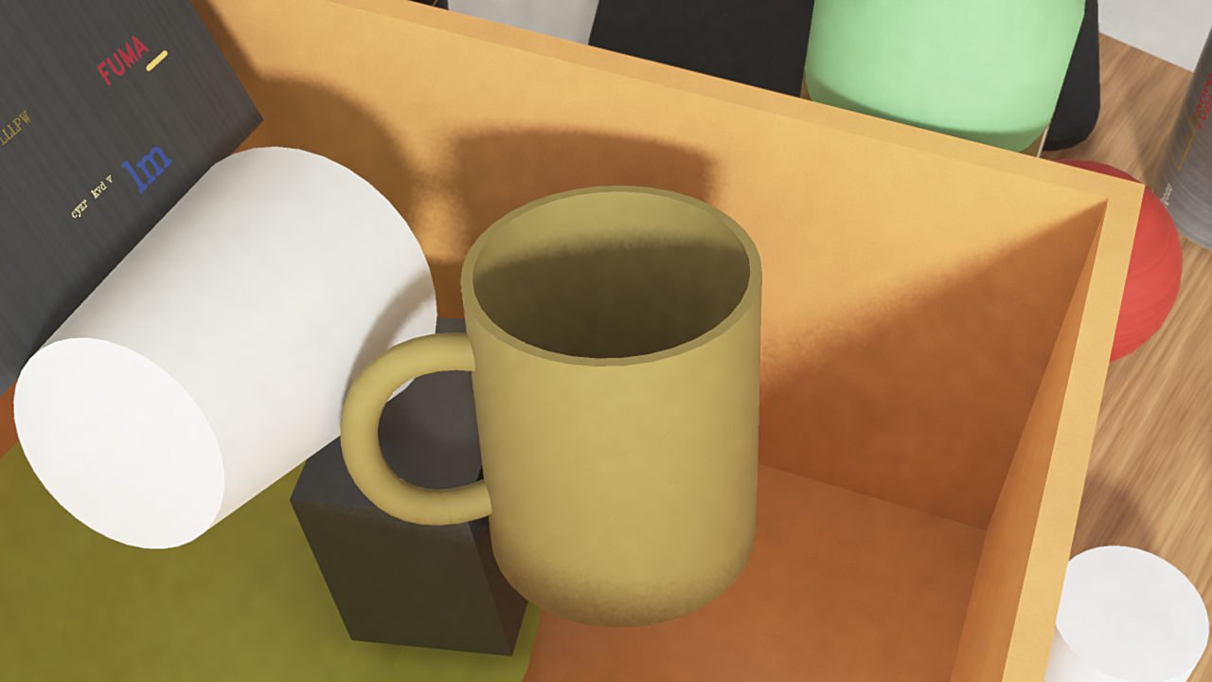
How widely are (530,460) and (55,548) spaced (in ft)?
0.71

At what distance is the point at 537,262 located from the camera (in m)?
0.47

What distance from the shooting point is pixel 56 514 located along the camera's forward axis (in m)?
0.57

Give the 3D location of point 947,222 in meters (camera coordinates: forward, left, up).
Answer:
(0.481, -0.097, 0.034)

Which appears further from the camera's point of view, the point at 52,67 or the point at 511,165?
the point at 511,165

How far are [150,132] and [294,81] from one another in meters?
0.08

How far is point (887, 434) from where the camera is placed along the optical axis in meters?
0.56

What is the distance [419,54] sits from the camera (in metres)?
0.50

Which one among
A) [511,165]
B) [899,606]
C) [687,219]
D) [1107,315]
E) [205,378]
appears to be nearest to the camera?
[205,378]

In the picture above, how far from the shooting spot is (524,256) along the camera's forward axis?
460mm

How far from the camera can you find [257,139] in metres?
0.56

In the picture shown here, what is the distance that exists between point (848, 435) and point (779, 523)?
0.134 feet

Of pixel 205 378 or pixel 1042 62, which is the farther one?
pixel 1042 62

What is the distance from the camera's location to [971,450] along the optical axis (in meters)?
0.55

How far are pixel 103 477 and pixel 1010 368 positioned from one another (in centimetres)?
27.0

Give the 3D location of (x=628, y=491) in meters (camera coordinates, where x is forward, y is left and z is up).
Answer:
(0.427, -0.006, -0.038)

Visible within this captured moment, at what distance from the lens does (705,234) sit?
0.45 meters
